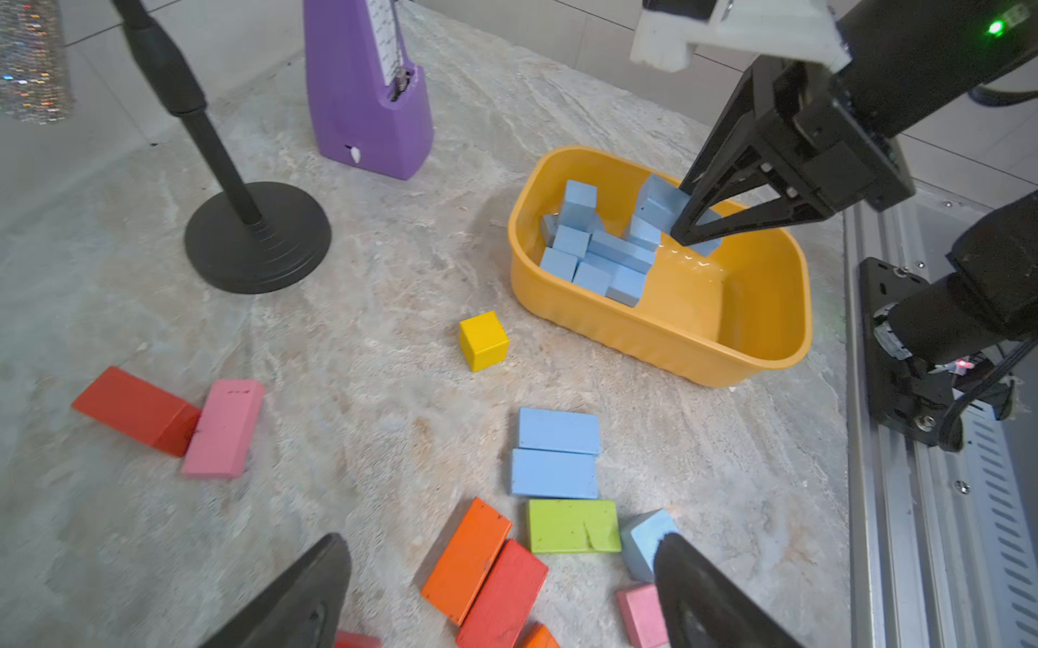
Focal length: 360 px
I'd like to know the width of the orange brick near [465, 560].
Roughly 2.8 cm
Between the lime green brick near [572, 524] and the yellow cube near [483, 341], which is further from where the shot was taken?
The yellow cube
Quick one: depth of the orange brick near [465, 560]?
Roughly 21.3 cm
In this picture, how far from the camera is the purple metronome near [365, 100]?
Roughly 31.4 cm
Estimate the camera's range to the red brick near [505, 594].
Roughly 20.8 cm
